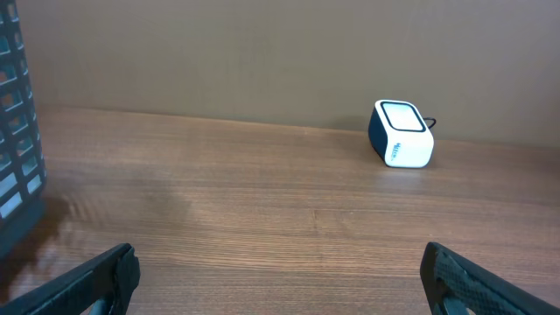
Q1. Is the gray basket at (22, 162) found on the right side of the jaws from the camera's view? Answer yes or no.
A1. no

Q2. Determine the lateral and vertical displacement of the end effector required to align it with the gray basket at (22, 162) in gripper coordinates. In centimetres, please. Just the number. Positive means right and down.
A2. [-25.5, 5.3]

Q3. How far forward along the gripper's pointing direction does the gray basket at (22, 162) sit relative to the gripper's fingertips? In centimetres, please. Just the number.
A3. 17.6

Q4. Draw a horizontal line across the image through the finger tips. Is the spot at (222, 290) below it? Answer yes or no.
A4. yes

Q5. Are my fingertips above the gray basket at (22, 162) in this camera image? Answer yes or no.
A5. no

